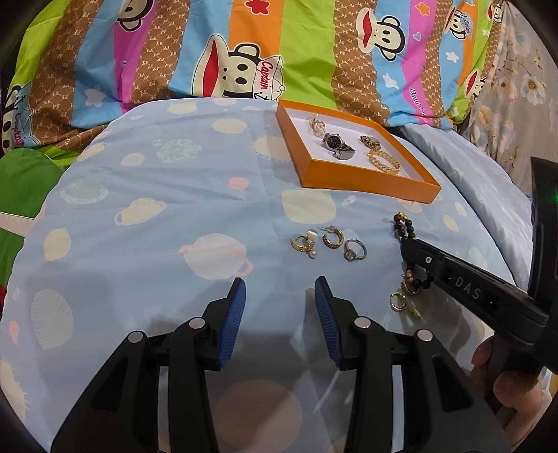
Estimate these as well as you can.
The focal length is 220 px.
Input: Please give distance of the point at (272, 143) from the point at (166, 194).
(1) 149 millimeters
(2) 40 millimeters
(3) 288 millimeters
(4) 77 millimeters
Output: (1)
Input: In this picture, how far from the camera is the point at (342, 160)?
(1) 154 millimeters
(2) 88 millimeters
(3) 270 millimeters
Output: (3)
Input: what is distance of the point at (166, 194) to the camera
(1) 252 millimeters
(2) 110 millimeters
(3) 167 millimeters
Output: (3)
Input: What's the camera's distance to the point at (316, 184)?
(1) 206 millimeters
(2) 115 millimeters
Output: (1)
